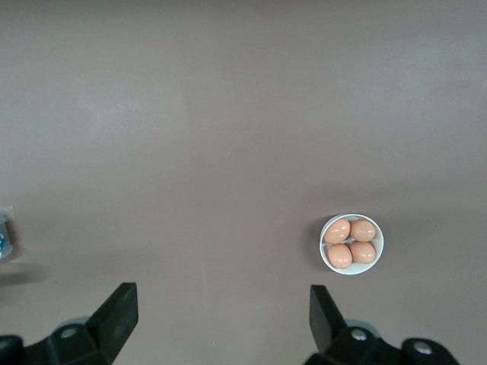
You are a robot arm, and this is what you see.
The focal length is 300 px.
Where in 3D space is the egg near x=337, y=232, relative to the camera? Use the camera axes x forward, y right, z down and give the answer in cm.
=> [54.2, 17.0, 9.0]
